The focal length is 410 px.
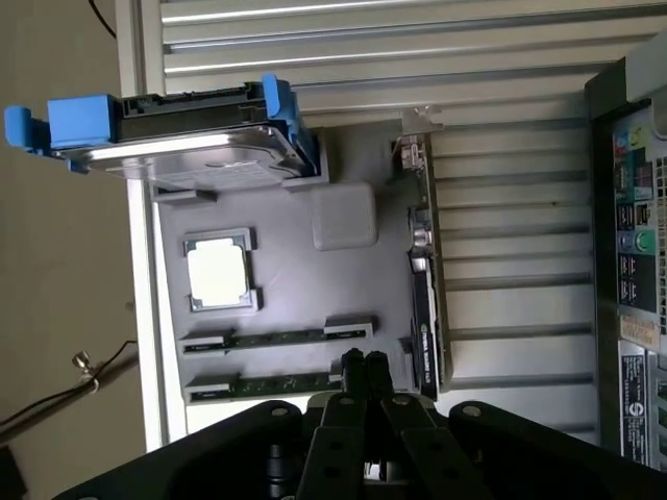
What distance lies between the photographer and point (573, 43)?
303 millimetres

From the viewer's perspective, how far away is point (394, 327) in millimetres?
314

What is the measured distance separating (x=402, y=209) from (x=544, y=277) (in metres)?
0.12

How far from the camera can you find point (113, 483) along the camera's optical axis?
0.07 metres

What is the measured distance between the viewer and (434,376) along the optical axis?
243 mm

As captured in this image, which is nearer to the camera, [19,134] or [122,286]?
[19,134]

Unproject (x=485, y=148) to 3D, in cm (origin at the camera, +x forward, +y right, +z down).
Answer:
(31.4, 11.7, -8.2)

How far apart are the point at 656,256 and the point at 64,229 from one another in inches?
56.95

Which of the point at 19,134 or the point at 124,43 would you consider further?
the point at 124,43

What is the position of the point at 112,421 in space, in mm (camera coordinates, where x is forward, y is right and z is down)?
(1273, -692, 523)

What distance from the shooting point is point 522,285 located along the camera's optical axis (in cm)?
31.7

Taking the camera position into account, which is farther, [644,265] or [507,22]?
[507,22]

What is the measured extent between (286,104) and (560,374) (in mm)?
293

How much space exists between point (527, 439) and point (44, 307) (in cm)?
152.4

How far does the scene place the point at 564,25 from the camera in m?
0.30

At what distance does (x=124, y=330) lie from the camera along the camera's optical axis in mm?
1254

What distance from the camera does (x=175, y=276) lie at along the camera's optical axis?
325 millimetres
